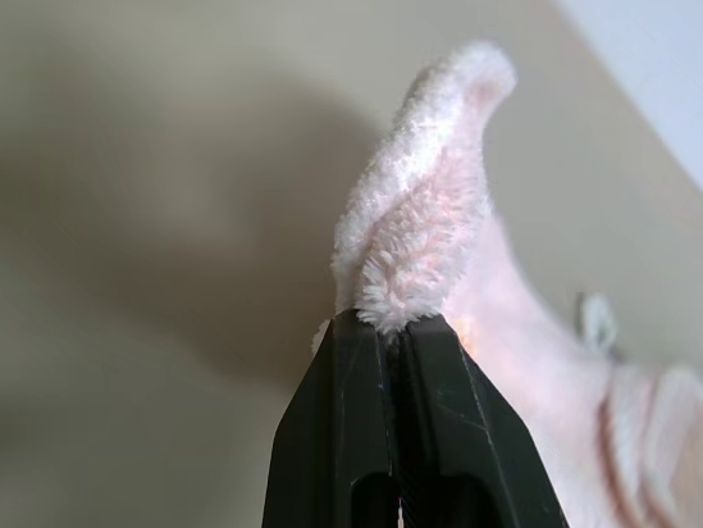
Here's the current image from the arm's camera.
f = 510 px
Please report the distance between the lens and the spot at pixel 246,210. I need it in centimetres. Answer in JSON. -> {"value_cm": 14.4}
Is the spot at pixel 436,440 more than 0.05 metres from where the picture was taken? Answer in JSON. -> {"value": true}
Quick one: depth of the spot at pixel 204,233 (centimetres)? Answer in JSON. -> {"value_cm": 13.2}
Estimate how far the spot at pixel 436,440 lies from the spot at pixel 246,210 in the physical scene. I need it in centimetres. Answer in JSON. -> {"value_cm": 9.9}
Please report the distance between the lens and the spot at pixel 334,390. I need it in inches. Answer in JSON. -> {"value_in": 2.7}
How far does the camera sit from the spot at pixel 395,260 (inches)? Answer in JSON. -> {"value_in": 3.2}
